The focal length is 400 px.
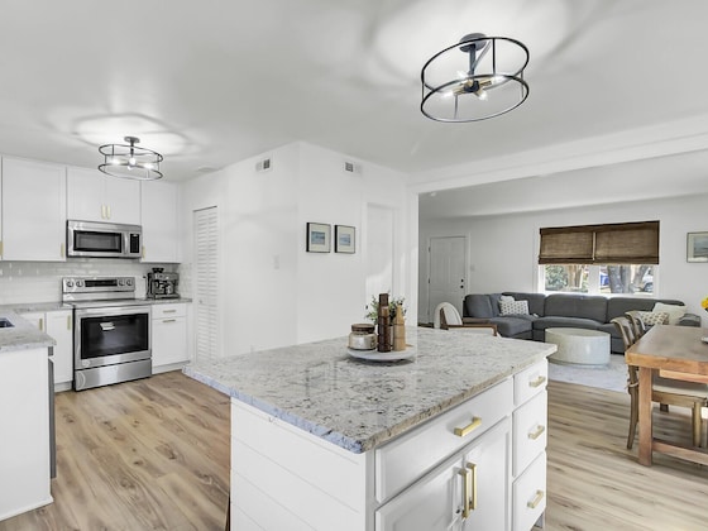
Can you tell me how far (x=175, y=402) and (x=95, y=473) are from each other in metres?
1.27

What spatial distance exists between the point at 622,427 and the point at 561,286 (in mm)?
4847

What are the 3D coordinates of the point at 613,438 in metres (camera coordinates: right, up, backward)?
(1.92, -1.28, -3.03)

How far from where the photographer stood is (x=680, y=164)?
14.4 feet

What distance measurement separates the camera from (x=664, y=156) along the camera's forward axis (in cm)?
322

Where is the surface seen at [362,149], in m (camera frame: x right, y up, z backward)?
(0.07, 1.09, -3.78)

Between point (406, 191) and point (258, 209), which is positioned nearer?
point (258, 209)

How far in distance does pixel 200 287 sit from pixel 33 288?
173 centimetres

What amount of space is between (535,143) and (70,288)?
5.04 meters

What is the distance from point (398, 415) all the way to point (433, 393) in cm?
22

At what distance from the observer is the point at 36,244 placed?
157 inches

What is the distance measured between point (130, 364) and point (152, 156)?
228 cm

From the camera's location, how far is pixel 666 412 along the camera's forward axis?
3.53 m

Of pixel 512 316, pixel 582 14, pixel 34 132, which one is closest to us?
pixel 582 14

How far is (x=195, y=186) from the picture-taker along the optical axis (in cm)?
492

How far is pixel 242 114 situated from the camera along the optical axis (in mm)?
2902

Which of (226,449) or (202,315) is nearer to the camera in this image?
(226,449)

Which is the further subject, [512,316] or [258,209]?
[512,316]

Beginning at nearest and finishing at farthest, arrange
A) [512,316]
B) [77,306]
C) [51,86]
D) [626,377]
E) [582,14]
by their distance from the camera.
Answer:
[582,14]
[51,86]
[77,306]
[626,377]
[512,316]

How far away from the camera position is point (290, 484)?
1152 millimetres

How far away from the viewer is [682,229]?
634 cm

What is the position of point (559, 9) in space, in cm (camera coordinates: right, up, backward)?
(88, 111, -176)

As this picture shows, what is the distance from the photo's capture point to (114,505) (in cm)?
210
